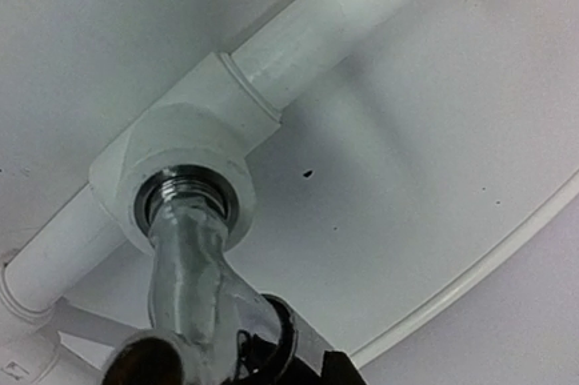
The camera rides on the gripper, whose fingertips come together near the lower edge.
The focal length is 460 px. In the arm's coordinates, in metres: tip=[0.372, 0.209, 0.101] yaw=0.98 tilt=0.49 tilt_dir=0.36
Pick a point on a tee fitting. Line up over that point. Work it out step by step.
Tee fitting: pixel (179, 152)
Going straight down, the gripper lands at: (265, 369)
Error right in the picture ≈ 0.000 m
Error up in the picture ≈ 0.020 m
Picture right, in the arm's axes = (cos(yaw), sin(yaw)) = (cos(0.98), sin(0.98)) = (0.557, 0.830)
Picture up, in the arm's axes = (-sin(yaw), cos(yaw)) = (-0.830, 0.557)
Move = error right * picture right + error up * picture up = 0.000 * (0.557, 0.830) + 0.020 * (-0.830, 0.557) = (-0.017, 0.011) m
Target = tip + move = (0.372, 0.209) + (-0.017, 0.011) = (0.355, 0.220) m
Length of the move = sqrt((-0.017)^2 + 0.011^2) = 0.02025 m
Lined up to begin with (within 0.02 m)? 0.02025 >= 0.02, so no
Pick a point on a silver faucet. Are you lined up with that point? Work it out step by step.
Silver faucet: pixel (179, 313)
Going straight down, the gripper lands at: (265, 369)
Error right in the picture ≈ -0.014 m
Error up in the picture ≈ 0.022 m
Picture right, in the arm's axes = (cos(yaw), sin(yaw)) = (cos(0.98), sin(0.98)) = (0.557, 0.830)
Picture up, in the arm's axes = (-sin(yaw), cos(yaw)) = (-0.830, 0.557)
Move = error right * picture right + error up * picture up = -0.014 * (0.557, 0.830) + 0.022 * (-0.830, 0.557) = (-0.026, 0.001) m
Target = tip + move = (0.372, 0.209) + (-0.026, 0.001) = (0.346, 0.210) m
Length of the move = sqrt((-0.026)^2 + 0.001^2) = 0.026 m
Lined up (within 0.02 m)? 0.026 >= 0.02, so no
